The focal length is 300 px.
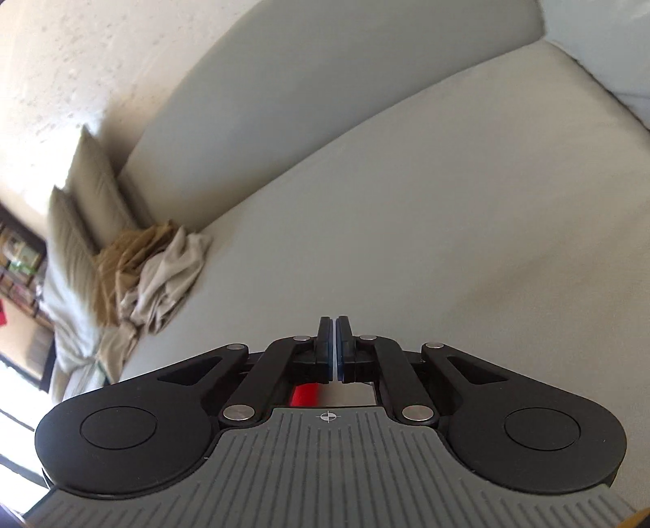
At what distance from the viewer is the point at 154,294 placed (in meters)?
0.422

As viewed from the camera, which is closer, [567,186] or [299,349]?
[299,349]

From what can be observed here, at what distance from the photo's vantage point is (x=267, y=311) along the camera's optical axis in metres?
0.242

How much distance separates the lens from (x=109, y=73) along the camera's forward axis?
0.477 metres

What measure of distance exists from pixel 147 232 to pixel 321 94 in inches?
16.60

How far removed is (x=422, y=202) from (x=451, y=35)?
247mm

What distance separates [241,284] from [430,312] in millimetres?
207

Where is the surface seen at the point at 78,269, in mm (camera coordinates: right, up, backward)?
(-638, -30, -561)

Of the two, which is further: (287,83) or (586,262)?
(287,83)

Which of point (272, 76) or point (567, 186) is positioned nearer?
point (567, 186)

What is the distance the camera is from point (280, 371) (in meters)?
0.075

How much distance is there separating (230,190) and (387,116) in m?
0.316

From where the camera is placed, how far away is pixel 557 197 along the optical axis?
5.25 inches

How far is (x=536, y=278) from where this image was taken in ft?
0.397

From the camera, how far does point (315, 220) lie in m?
0.277

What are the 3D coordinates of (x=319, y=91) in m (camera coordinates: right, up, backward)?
(-0.018, 0.223, -0.365)

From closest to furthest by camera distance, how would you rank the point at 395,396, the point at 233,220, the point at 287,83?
the point at 395,396 → the point at 287,83 → the point at 233,220

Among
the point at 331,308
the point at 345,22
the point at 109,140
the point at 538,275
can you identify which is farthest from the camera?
the point at 109,140

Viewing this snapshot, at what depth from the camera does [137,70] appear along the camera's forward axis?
0.483 m

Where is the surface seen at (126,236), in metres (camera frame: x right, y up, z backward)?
(-0.485, 0.050, -0.592)

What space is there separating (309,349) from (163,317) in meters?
0.388

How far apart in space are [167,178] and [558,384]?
0.677 m

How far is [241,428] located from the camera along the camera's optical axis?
53 mm
